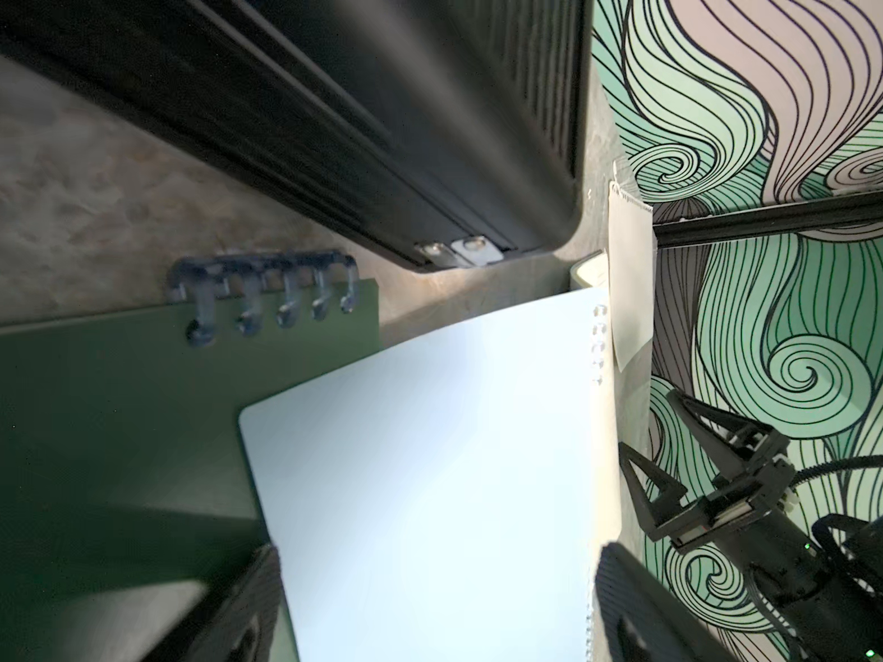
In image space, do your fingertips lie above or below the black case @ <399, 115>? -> below
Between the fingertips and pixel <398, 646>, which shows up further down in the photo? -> pixel <398, 646>
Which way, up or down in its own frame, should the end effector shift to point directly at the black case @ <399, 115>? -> up
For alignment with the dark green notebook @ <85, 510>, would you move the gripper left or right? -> left
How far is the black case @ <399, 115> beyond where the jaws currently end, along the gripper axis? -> 1 centimetre
